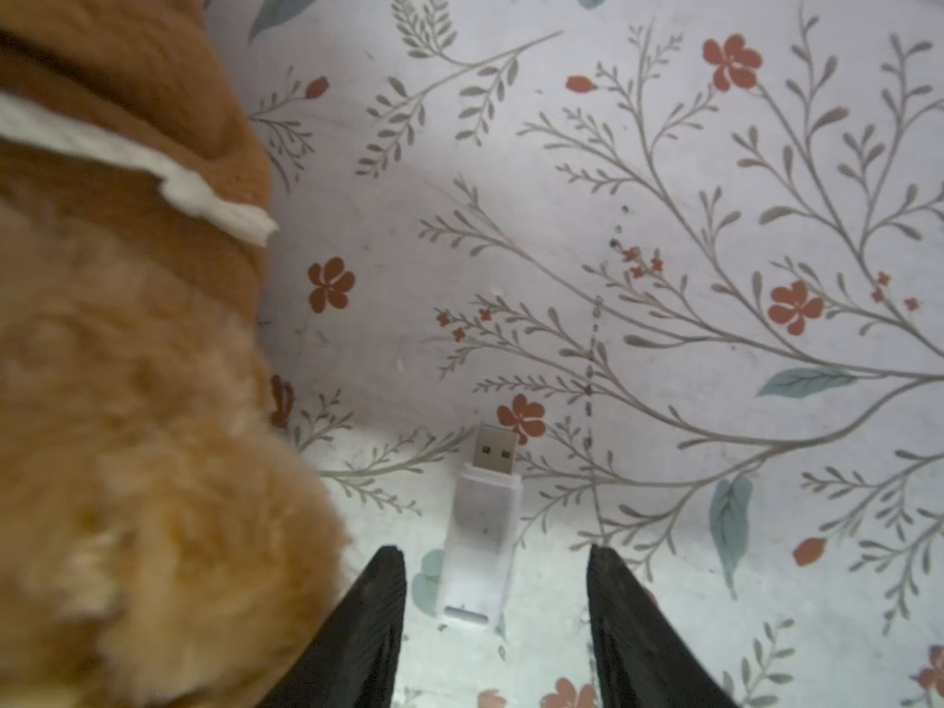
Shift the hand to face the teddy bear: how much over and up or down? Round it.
Left by 5 cm, then up by 6 cm
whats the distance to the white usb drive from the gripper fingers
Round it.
3 cm
